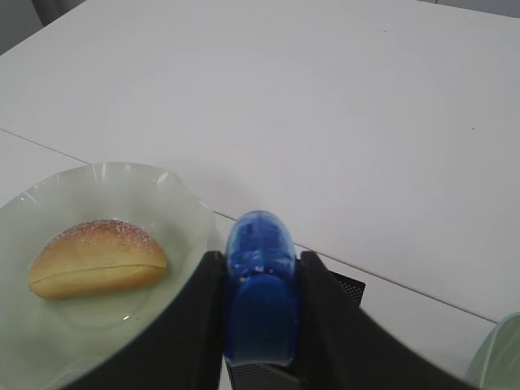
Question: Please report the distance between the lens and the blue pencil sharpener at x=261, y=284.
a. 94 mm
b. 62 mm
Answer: a

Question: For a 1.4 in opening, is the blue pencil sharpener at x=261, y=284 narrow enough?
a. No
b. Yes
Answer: b

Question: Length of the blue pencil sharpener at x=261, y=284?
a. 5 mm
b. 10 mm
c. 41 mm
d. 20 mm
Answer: c

